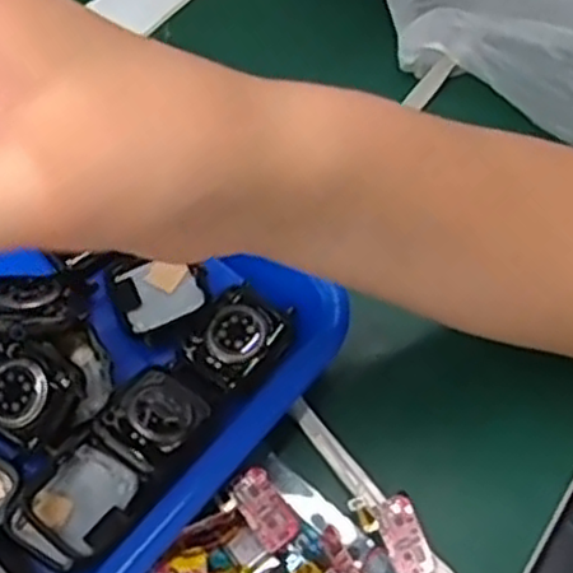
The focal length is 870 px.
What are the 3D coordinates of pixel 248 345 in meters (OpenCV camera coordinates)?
(-0.014, 0.022, 0.348)

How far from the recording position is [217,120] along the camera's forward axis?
0.190 meters

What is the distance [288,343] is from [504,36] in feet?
0.576

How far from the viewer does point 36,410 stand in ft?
1.075

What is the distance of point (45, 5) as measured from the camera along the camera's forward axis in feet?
0.597

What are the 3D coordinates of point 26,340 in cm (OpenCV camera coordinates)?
(-9.7, 1.9, 33.3)

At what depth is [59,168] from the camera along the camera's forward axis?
16.3 cm

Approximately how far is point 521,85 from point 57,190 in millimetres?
294

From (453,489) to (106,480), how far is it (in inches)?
5.50

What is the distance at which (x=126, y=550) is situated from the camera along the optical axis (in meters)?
0.313

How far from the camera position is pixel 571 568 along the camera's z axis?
524mm

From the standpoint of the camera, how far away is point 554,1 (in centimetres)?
38.8

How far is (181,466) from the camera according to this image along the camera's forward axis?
0.329 m

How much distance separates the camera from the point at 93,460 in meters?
0.327

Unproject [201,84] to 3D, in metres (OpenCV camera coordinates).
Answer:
(-0.019, -0.045, 0.193)
